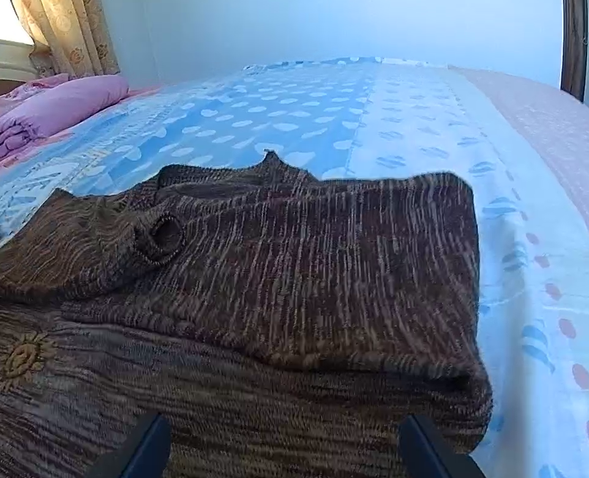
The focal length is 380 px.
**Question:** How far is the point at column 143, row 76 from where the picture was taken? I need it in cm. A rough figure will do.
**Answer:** About 191 centimetres from the camera.

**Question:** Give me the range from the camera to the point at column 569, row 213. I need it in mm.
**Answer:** 241 millimetres.

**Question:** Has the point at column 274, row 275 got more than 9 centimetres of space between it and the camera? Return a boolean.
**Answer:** True

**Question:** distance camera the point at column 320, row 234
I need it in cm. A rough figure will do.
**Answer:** Roughly 21 centimetres from the viewpoint.

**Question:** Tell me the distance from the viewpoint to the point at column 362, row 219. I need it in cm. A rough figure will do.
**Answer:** The depth is 21 centimetres.

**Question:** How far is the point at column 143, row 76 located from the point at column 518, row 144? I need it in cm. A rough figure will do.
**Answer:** About 208 centimetres, straight-line.

